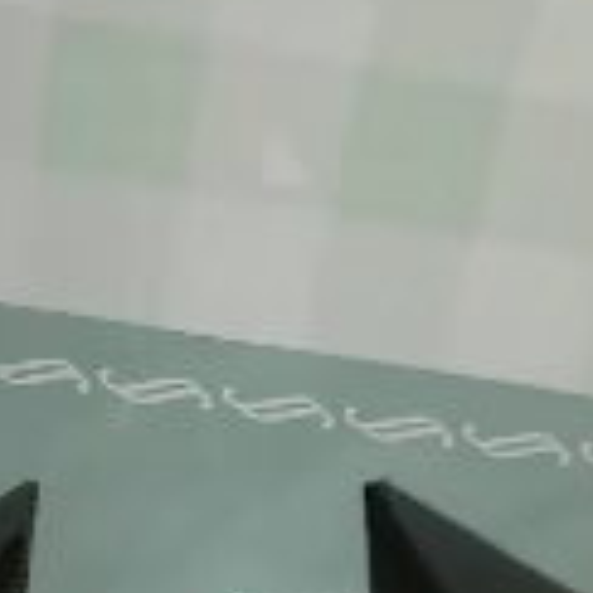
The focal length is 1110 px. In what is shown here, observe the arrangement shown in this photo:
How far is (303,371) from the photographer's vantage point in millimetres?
333

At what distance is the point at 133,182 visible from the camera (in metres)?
0.306

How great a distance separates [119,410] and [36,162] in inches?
3.14

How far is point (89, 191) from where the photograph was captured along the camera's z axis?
1.002 ft

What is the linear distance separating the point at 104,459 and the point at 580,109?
0.171m

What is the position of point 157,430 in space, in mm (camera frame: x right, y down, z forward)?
(-42, 41, 335)

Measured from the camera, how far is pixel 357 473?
0.348 meters

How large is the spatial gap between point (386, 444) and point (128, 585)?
0.094 metres

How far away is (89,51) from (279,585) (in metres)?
0.179

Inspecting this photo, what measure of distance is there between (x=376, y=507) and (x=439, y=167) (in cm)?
14.9

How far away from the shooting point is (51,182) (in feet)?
0.993

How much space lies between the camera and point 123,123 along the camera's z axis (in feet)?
0.980

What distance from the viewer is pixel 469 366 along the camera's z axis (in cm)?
33.9

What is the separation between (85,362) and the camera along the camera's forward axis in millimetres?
325

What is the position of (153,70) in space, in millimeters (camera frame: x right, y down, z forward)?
(-38, -60, 294)

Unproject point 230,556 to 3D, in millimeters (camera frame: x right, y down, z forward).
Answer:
(-21, 82, 351)

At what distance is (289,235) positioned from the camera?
1.041 ft

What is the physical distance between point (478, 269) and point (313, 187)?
0.180ft
